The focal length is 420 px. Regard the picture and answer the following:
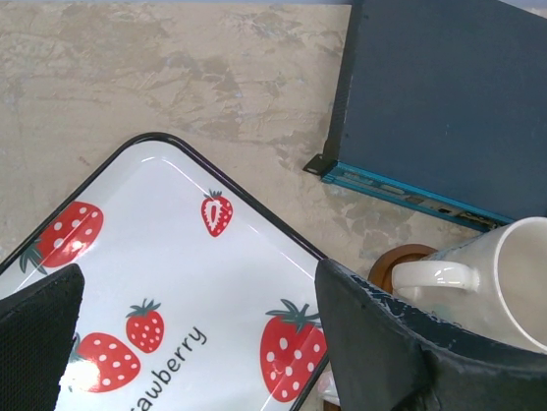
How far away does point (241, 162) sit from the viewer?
42.7 centimetres

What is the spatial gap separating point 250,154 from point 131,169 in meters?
0.12

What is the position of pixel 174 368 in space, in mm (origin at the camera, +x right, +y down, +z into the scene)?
(-84, 137, 350)

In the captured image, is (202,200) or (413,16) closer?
(202,200)

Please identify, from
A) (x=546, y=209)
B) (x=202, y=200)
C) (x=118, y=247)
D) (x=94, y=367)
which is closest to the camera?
(x=94, y=367)

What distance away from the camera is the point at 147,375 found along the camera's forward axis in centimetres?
34.3

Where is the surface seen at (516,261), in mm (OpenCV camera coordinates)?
(188, 43, 353)

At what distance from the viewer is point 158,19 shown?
45.0cm

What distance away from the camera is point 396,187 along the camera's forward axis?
0.43 metres

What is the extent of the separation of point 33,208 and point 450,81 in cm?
44.7

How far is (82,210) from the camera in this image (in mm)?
363

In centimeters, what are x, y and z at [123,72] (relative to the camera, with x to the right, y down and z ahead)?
(-15.6, -13.8, 41.9)

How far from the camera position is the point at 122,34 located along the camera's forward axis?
0.43m

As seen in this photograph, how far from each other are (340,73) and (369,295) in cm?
41.5

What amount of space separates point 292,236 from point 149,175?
0.15 meters

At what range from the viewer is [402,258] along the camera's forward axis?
439mm

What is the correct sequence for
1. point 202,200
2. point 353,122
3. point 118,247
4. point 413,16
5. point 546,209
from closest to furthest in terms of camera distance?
point 118,247, point 202,200, point 353,122, point 546,209, point 413,16

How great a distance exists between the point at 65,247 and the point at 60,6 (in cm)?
26.2

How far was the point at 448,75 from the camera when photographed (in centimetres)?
48.3

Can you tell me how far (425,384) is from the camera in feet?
0.24

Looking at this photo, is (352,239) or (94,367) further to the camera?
(352,239)

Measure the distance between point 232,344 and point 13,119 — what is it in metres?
0.29

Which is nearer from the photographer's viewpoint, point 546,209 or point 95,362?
point 95,362
